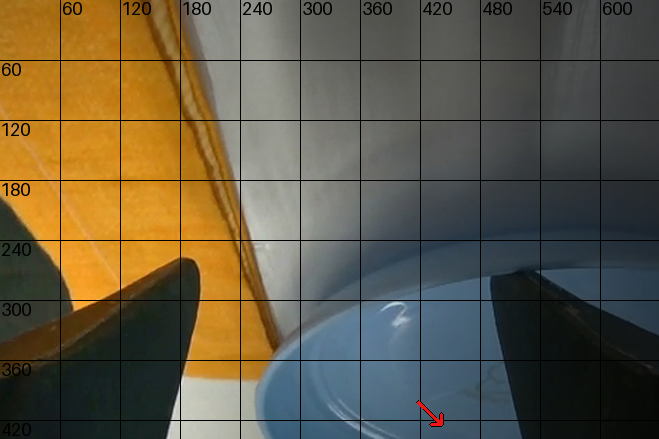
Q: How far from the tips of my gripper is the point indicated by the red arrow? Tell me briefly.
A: Estimated at 14.6 cm.
